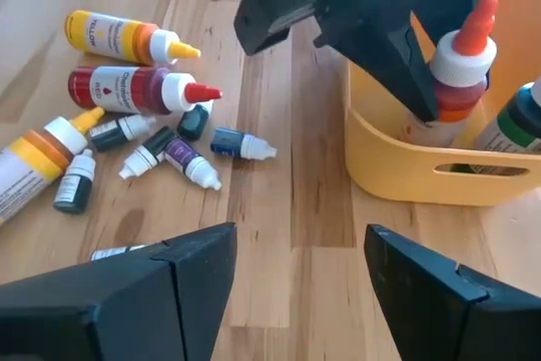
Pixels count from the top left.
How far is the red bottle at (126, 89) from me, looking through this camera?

23.3 cm

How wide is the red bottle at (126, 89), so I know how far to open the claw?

3.2 cm

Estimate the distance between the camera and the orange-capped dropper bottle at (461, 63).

15.8 cm

